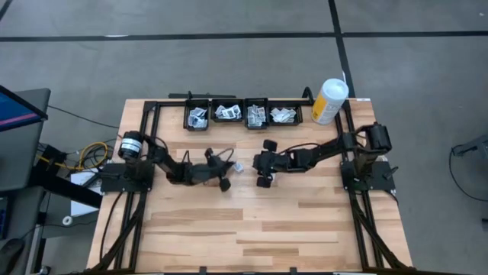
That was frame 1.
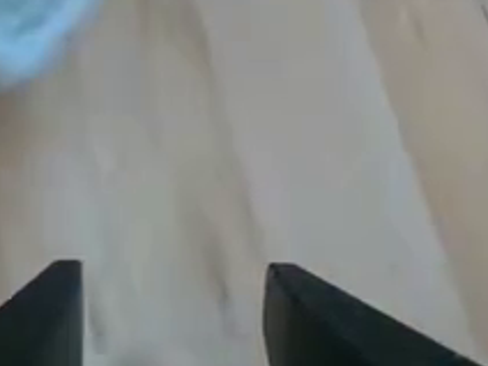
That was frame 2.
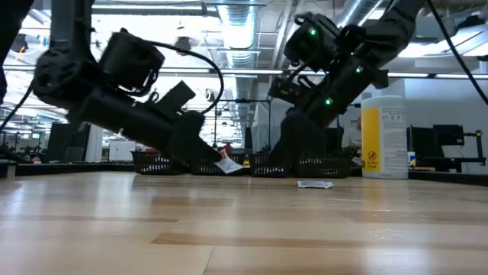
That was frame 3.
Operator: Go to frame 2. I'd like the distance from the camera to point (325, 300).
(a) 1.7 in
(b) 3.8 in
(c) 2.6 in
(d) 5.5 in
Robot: b
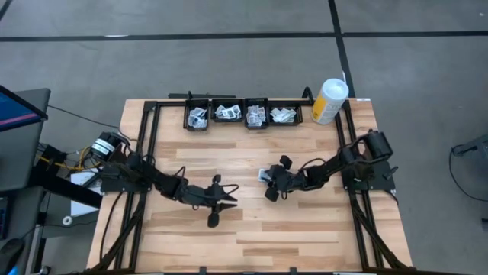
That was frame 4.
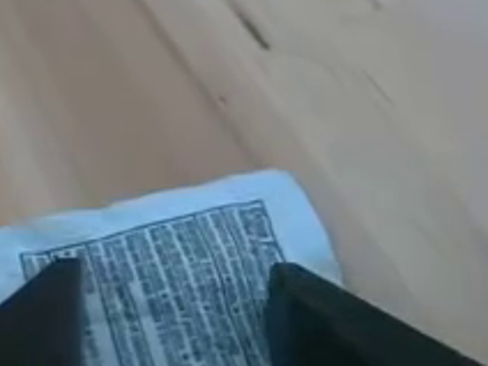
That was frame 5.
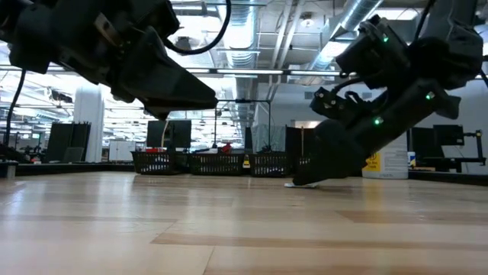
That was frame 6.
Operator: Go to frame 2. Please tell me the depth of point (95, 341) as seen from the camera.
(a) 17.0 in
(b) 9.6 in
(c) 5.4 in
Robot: c
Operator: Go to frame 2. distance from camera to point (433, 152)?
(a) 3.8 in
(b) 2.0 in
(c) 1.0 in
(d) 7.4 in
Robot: d
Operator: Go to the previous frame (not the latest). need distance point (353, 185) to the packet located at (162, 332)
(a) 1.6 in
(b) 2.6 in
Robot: a
